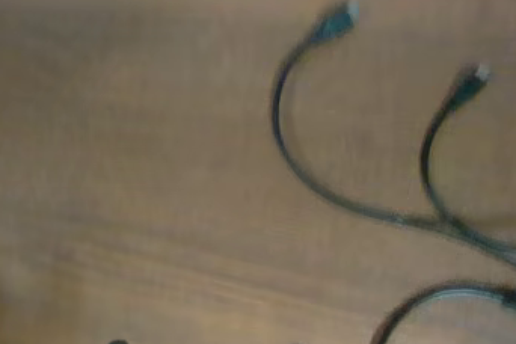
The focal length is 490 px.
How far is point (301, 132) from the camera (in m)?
0.452
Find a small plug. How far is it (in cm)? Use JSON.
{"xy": [340, 17], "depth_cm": 45.4}
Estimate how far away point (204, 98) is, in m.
0.480
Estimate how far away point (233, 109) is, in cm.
47.1
